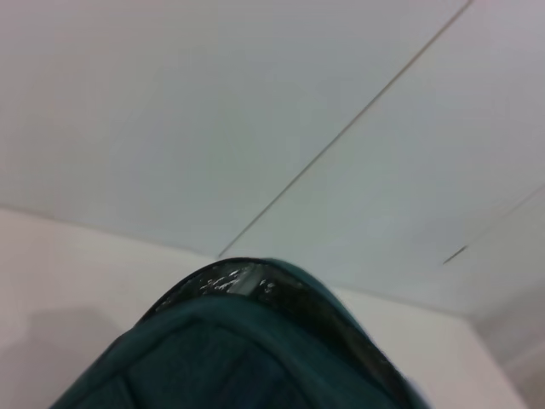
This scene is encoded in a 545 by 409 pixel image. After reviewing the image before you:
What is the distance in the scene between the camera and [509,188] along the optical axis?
2.285 feet

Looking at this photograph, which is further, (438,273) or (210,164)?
(438,273)

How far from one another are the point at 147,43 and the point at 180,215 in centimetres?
18.8

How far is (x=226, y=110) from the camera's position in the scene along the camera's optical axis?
44.2 cm

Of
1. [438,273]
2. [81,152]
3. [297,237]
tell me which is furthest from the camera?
[438,273]

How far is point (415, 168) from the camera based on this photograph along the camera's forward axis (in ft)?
1.947

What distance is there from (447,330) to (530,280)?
0.181 m

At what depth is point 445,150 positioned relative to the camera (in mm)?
587

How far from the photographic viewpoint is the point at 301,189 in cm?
55.1

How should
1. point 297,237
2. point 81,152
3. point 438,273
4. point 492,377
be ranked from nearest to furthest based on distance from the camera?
point 81,152, point 297,237, point 438,273, point 492,377

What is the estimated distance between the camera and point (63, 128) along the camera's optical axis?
40.2cm

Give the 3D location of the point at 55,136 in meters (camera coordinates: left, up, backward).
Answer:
(0.164, 0.054, -0.406)

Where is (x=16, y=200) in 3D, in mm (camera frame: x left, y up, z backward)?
(209, 5, -438)

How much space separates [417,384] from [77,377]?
50.3cm

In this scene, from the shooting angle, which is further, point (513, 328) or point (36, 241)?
point (513, 328)

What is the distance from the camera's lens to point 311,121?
488mm

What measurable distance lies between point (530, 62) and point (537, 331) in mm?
881

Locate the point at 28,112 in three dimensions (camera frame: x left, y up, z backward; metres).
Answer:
(0.175, 0.069, -0.384)

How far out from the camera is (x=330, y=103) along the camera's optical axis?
1.574 ft

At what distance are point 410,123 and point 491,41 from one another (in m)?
0.104

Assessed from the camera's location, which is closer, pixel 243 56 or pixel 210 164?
pixel 243 56

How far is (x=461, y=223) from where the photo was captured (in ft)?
2.365

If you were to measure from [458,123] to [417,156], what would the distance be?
0.177 feet
